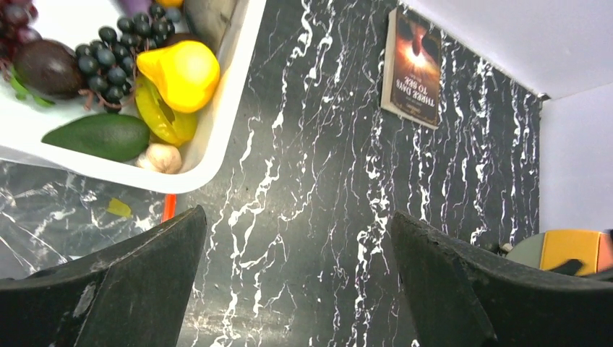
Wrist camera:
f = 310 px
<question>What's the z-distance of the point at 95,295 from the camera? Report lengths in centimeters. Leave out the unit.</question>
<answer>7.2</answer>
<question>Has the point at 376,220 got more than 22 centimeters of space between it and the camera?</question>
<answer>Yes</answer>
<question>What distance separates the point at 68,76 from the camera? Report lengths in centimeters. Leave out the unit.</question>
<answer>30.9</answer>
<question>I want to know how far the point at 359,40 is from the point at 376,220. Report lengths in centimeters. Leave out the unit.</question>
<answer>33.0</answer>
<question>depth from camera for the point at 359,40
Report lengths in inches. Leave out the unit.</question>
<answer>22.8</answer>
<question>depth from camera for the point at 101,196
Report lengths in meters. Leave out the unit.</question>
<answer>0.359</answer>
